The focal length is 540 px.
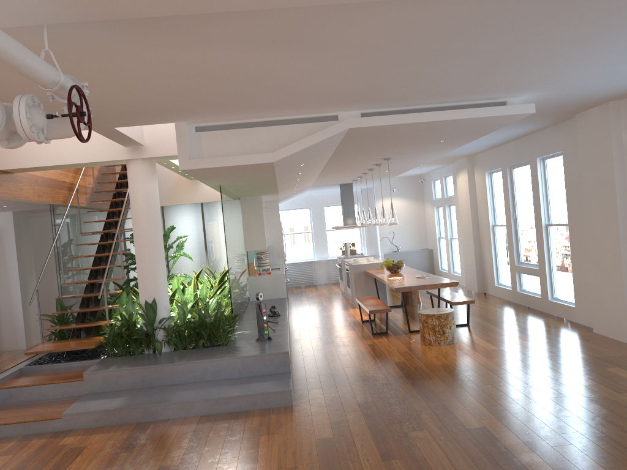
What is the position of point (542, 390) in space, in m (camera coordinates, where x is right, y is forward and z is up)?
(2.02, 4.80, -1.38)

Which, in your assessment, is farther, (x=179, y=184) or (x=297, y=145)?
(x=179, y=184)

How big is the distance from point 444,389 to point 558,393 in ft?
3.20

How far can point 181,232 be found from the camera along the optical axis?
10.5 m

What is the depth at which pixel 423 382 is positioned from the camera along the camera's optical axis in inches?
210

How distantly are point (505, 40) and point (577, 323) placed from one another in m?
5.11

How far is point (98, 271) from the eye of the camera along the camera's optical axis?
300 inches

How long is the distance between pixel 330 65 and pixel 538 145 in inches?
212

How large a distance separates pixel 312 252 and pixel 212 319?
854cm

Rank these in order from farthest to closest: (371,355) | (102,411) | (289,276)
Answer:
(289,276)
(371,355)
(102,411)

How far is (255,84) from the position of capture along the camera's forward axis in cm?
395

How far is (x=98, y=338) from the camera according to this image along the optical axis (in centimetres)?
647

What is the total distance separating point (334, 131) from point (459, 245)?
7660 mm

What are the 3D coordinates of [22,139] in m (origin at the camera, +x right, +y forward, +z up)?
(-1.39, 2.59, 0.45)

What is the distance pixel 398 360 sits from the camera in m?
6.28

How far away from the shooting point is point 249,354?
18.5ft

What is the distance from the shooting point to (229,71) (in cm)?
358

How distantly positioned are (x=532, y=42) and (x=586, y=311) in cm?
471

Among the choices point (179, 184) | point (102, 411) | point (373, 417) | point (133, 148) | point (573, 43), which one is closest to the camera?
point (573, 43)

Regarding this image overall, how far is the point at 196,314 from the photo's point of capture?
21.3ft

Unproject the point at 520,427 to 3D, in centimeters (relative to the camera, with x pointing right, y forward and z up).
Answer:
(155, 405, -144)

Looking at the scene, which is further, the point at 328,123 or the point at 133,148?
the point at 133,148

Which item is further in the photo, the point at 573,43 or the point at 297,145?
the point at 297,145
